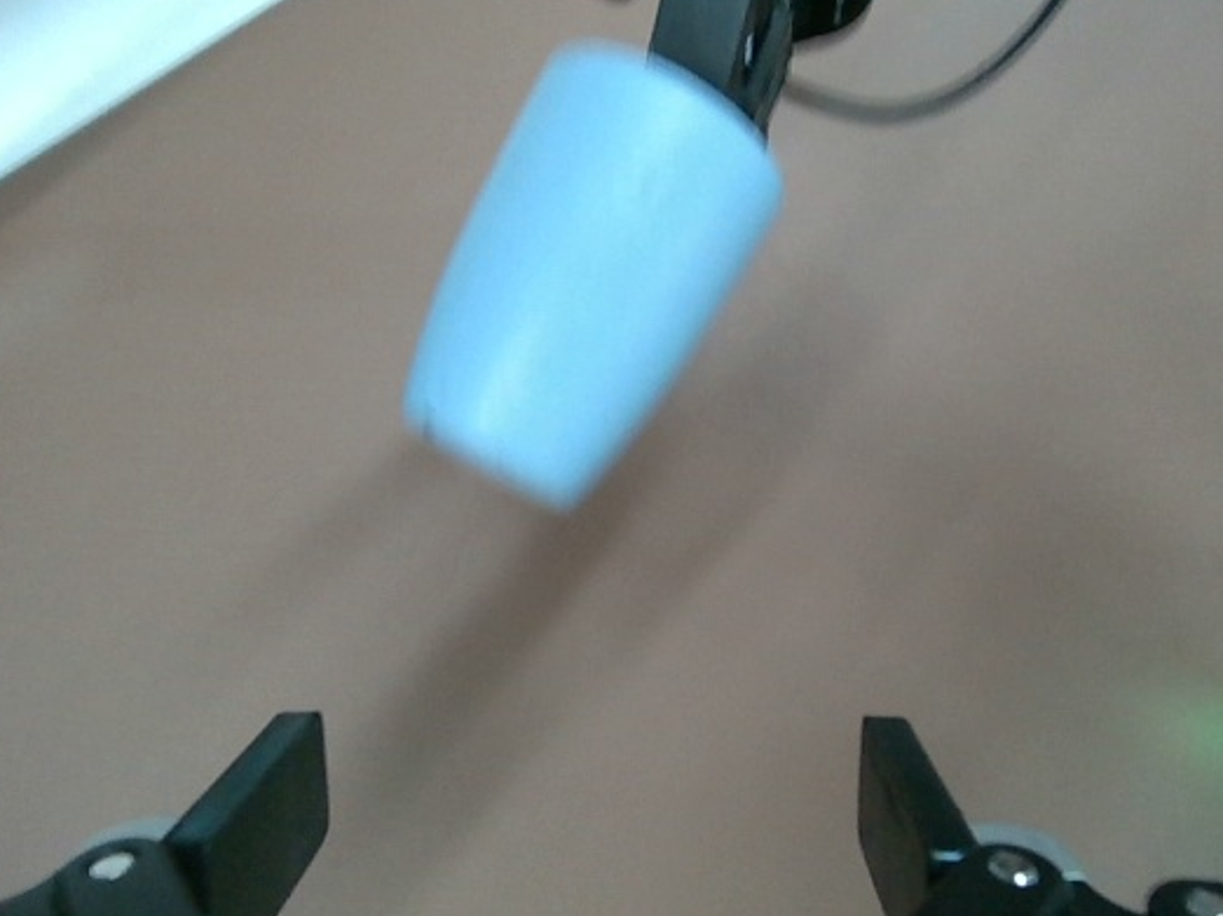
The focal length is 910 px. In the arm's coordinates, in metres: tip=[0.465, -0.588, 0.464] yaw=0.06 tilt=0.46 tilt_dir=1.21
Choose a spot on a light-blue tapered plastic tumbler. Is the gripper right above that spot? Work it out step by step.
Light-blue tapered plastic tumbler: at (624, 212)
Spot straight below the gripper: (498, 748)
Error right in the picture ≈ 0.020 m
Error up in the picture ≈ 0.166 m
Picture right, in the arm's axes = (cos(yaw), sin(yaw)) = (cos(0.06), sin(0.06)) = (0.998, 0.060)
Picture up, in the arm's axes = (-sin(yaw), cos(yaw)) = (-0.060, 0.998)
Move = error right × picture right + error up × picture up = 0.020 × (0.998, 0.060) + 0.166 × (-0.060, 0.998) = (0.010, 0.167) m
Goal = tip + move = (0.465, -0.588) + (0.010, 0.167) = (0.475, -0.421) m
Distance to move = √(0.010² + 0.167²) = 0.167 m
Lined up (within 0.02 m)? 0.167 ≥ 0.02, so no
